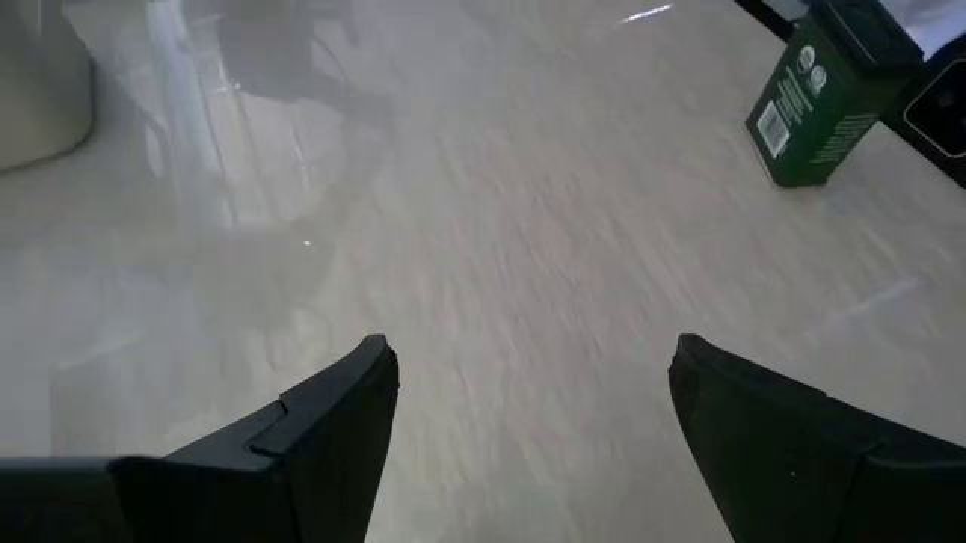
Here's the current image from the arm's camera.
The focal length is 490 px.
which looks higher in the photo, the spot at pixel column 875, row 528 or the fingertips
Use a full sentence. The fingertips are higher in the photo.
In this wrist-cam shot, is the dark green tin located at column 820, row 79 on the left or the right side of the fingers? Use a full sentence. For alignment with the dark green tin located at column 820, row 79, the direction of travel is right.
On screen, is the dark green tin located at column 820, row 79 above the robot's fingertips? Yes.
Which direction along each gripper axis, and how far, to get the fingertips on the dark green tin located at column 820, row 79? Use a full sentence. The hand-frame displacement from the fingertips to the dark green tin located at column 820, row 79 is 153 mm to the right, 66 mm up and 161 mm forward.
